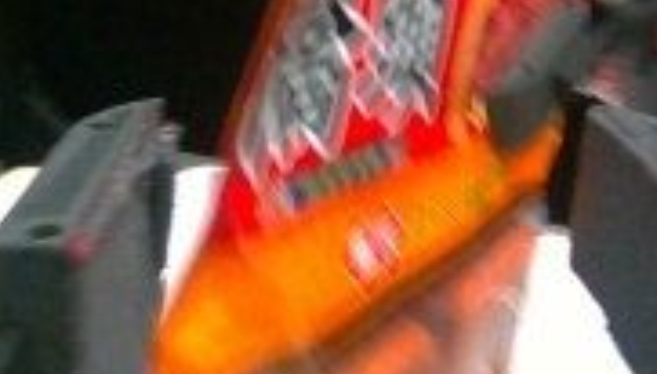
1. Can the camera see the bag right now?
Yes.
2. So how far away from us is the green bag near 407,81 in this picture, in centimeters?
I can't tell, because I don't see any green bag.
